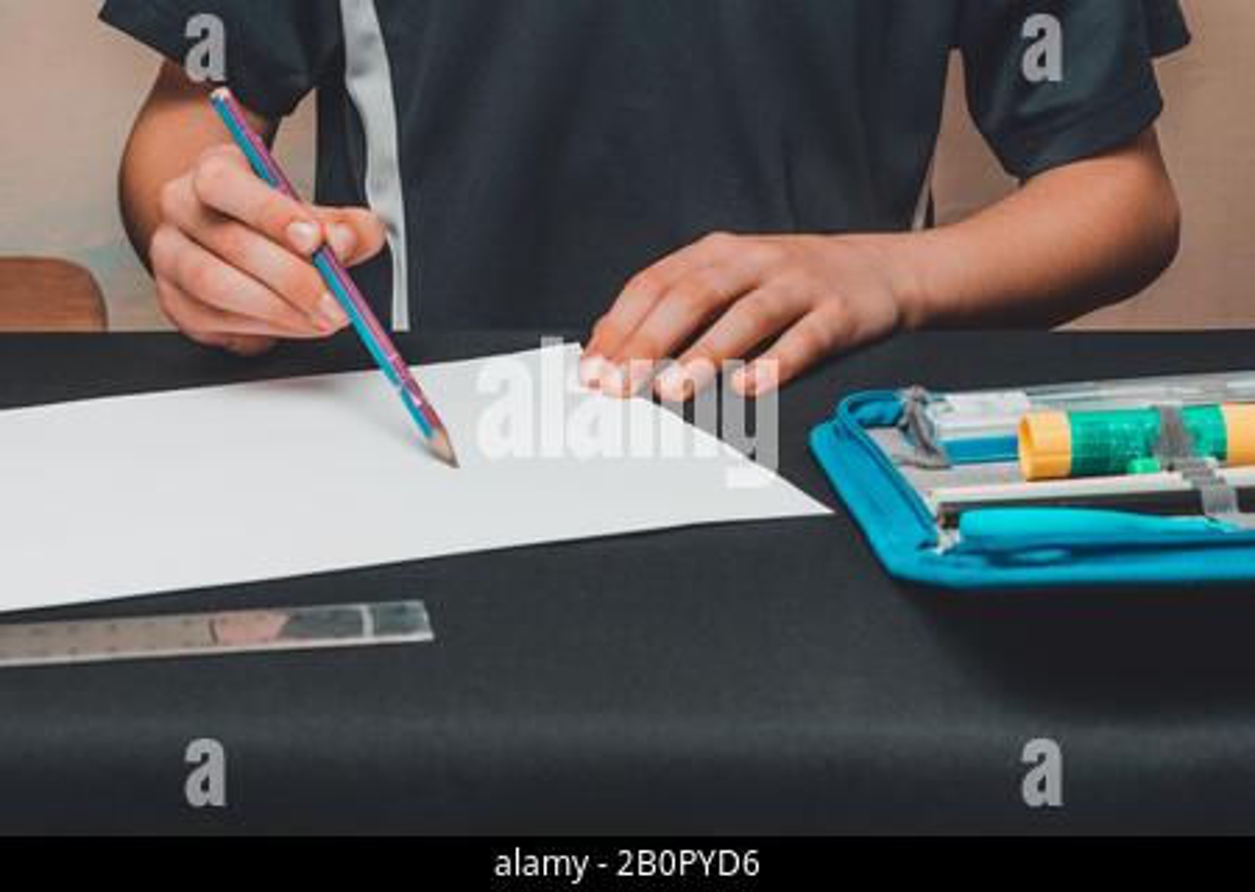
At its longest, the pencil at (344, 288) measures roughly 0.16 m.
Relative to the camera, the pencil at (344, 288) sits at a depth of 0.96 m.
